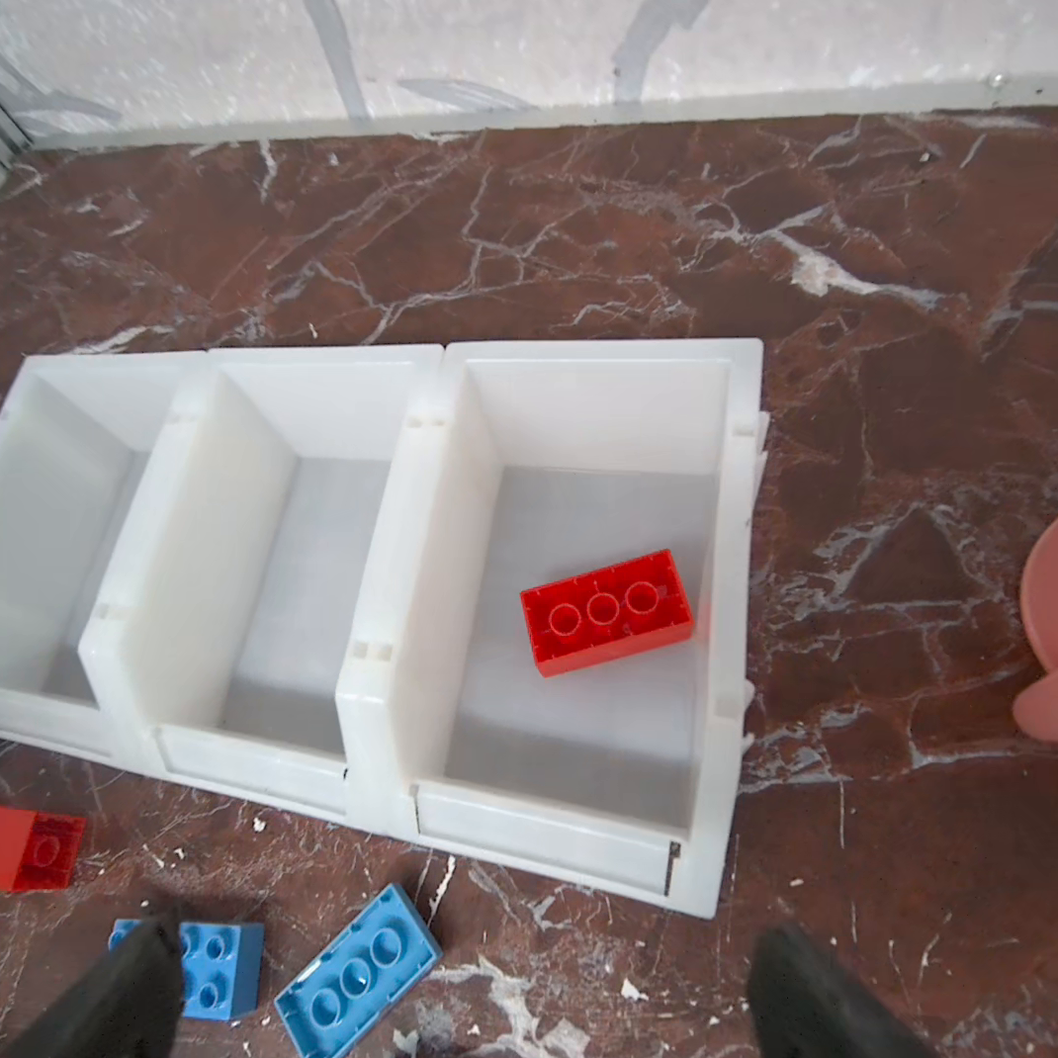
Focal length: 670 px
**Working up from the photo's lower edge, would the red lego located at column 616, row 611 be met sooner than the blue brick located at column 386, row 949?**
No

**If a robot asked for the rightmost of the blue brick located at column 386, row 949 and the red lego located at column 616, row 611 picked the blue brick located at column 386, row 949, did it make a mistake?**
Yes

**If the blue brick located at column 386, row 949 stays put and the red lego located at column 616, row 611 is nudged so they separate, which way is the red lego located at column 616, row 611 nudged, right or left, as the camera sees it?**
Right

